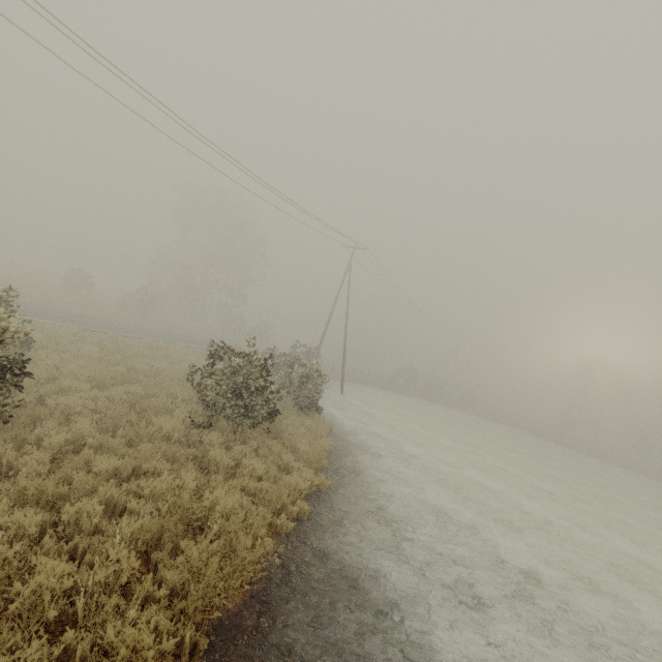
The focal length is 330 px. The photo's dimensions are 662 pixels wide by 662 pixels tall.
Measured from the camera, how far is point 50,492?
4.69 meters

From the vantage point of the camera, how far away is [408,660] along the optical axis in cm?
454

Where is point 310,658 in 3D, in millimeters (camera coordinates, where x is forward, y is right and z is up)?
(4102, -250, -4057)

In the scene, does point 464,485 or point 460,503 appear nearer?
point 460,503

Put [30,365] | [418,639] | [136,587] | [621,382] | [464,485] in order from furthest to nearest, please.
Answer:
1. [621,382]
2. [464,485]
3. [30,365]
4. [418,639]
5. [136,587]

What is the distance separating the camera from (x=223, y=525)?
5.53 metres

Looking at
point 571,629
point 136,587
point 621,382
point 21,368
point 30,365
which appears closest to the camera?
point 136,587

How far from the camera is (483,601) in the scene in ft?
20.9

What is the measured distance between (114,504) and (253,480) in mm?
3064

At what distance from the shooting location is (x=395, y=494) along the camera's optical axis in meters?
9.98

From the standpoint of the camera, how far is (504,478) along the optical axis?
55.4ft

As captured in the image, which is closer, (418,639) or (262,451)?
(418,639)

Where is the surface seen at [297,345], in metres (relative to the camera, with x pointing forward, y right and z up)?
(25.55, -2.59, -1.16)

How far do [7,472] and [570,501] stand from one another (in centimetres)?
2162

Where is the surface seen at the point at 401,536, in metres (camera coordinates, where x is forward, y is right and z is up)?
(7.73, 1.65, -4.80)

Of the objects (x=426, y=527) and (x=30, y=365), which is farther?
(x=30, y=365)

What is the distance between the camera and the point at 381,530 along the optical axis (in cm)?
770

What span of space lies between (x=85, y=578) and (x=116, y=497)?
1.68 metres

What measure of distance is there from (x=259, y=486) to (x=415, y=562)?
142 inches
